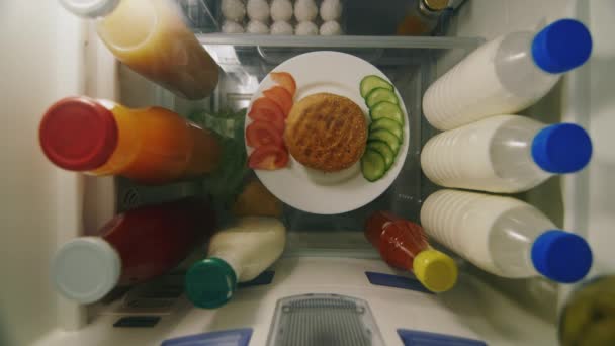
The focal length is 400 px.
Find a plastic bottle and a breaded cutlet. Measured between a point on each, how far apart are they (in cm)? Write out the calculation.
Plastic bottle: pixel (125, 142), depth ~ 32.9 cm
Breaded cutlet: pixel (326, 132), depth ~ 44.4 cm
Difference across the image ~ 17.1 cm
Depth difference = 44.4 - 32.9 = 11.5 cm
Distance = sqrt(difference across the image**2 + depth difference**2) = sqrt(17.1**2 + 11.5**2) = 20.6 cm
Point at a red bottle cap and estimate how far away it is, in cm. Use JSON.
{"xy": [78, 134], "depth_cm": 28.6}
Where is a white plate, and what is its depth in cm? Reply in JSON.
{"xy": [323, 183], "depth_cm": 48.4}
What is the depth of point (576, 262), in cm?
27.8
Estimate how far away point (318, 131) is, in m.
0.445
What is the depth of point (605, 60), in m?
0.298
